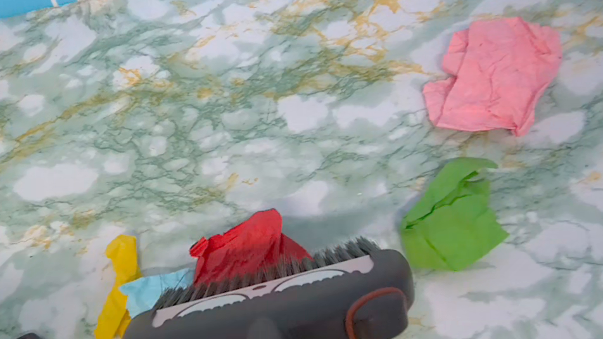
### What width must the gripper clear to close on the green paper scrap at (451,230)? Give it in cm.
6.1 cm

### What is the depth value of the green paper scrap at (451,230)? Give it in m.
About 0.303 m.

